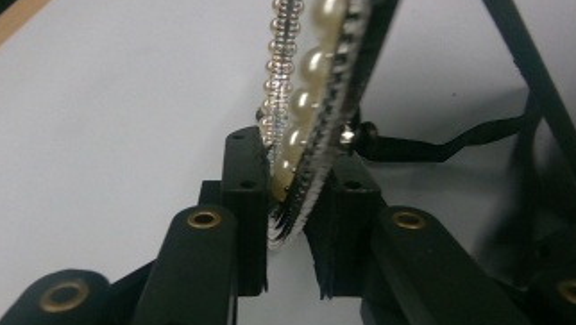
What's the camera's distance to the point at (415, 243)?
approximately 7.0 cm
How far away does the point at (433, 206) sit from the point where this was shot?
approximately 14.8 cm
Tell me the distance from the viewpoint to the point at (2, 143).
approximately 22.2 cm
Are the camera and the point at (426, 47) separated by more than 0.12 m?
yes
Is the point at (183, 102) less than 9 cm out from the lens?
no
